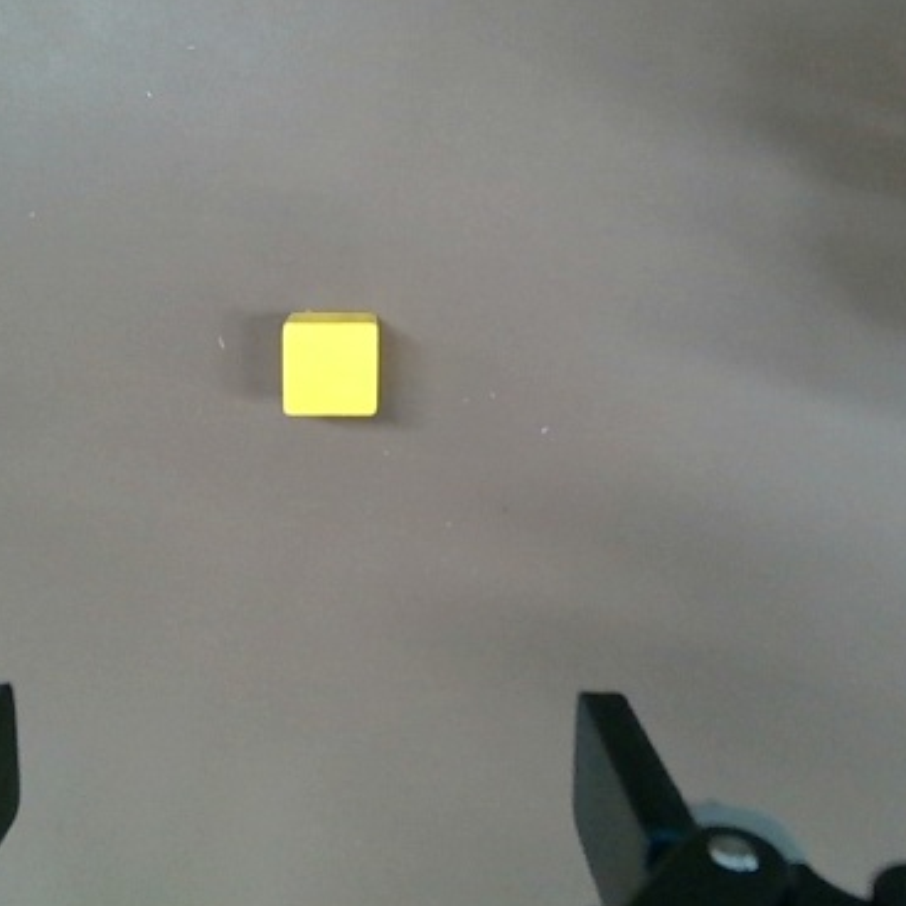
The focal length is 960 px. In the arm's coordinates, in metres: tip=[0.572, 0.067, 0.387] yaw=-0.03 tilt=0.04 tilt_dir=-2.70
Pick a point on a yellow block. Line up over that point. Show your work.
Yellow block: at (331, 368)
Going straight down, the gripper lands at: (366, 393)
Gap right in the image ≈ -0.018 m
Gap up in the image ≈ 0.014 m
Image right, in the arm's axes = (cos(yaw), sin(yaw)) = (cos(-0.03), sin(-0.03)) = (1.000, -0.030)
Image up, in the arm's axes = (-sin(yaw), cos(yaw)) = (0.030, 1.000)
Move = gap right × image right + gap up × image up = -0.018 × (1.000, -0.030) + 0.014 × (0.030, 1.000) = (-0.018, 0.015) m
Target = tip + move = (0.572, 0.067) + (-0.018, 0.015) = (0.554, 0.082) m
Distance to move = √((-0.018)² + 0.015²) = 0.023 m
Lined up already (within 0.02 m)? 0.023 ≥ 0.02, so no
